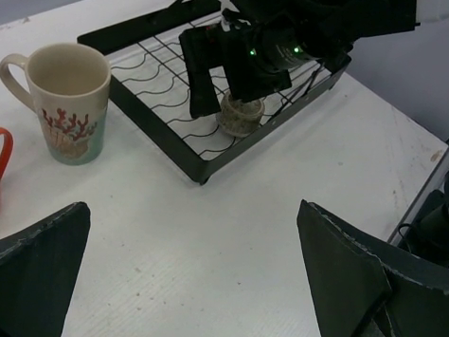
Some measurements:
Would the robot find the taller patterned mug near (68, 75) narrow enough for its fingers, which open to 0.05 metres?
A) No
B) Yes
A) No
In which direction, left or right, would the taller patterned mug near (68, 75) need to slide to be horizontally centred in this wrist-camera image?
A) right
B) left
A) right
